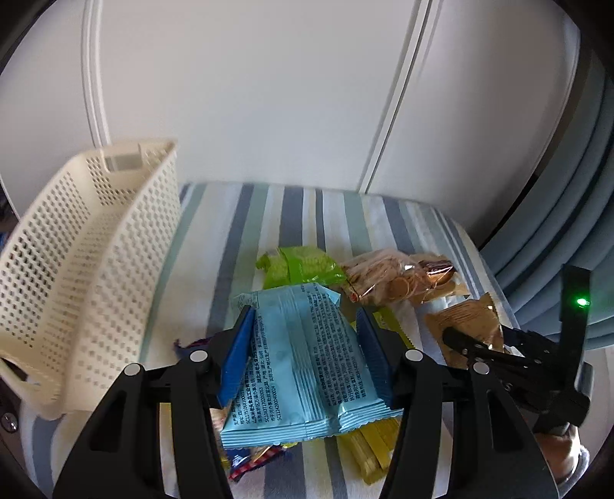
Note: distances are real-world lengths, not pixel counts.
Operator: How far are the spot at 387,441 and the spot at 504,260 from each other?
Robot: 459 mm
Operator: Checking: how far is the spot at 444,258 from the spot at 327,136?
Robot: 235 mm
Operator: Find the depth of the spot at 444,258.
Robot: 284 mm
